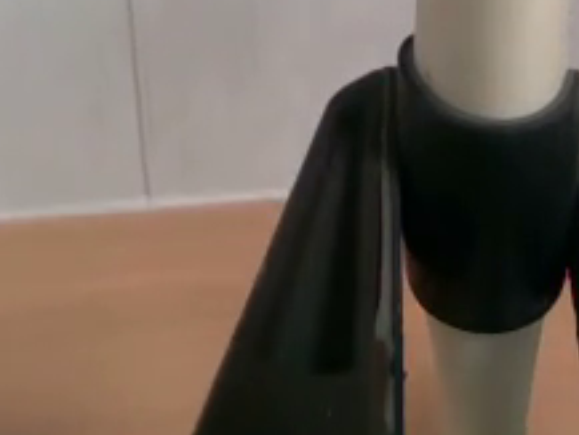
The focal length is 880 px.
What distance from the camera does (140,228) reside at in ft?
2.255

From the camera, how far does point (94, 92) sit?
2.372ft

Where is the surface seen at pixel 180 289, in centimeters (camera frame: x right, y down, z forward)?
(-7.4, 5.0, 63.0)

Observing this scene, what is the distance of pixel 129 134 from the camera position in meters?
0.752

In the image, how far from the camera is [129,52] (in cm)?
70.5

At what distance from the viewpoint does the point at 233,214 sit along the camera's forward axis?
27.63 inches

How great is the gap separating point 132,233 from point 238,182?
13.5 cm

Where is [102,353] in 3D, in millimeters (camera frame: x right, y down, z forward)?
(-115, 85, 576)

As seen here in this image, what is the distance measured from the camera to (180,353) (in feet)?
1.899

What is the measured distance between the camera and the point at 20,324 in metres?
0.594

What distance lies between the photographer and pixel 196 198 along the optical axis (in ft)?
2.369

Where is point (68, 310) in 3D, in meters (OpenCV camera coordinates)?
(-0.144, 0.061, 0.608)

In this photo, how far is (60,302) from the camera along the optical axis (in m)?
0.612
